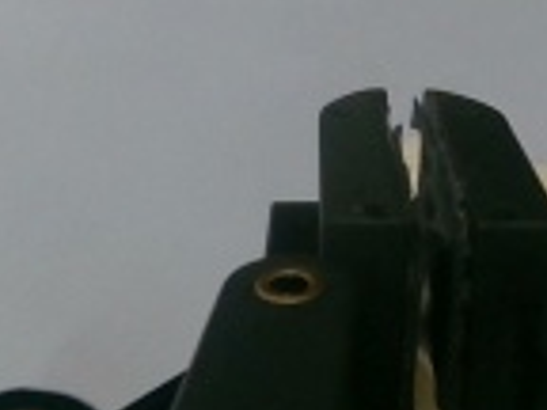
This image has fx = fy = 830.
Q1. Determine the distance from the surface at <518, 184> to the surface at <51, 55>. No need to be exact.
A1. I get 0.14 m.

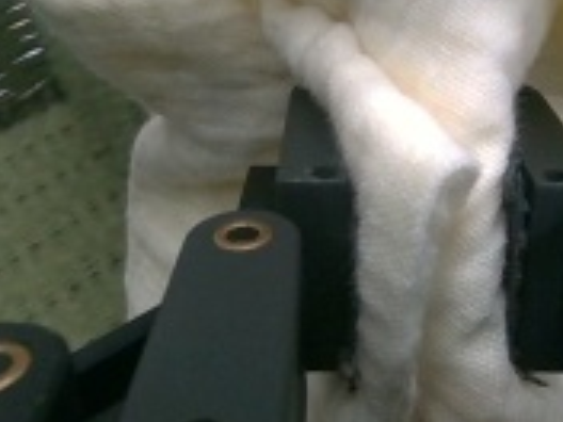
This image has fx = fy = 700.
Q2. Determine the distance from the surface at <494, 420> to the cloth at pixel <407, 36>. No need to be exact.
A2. I get 0.05 m.

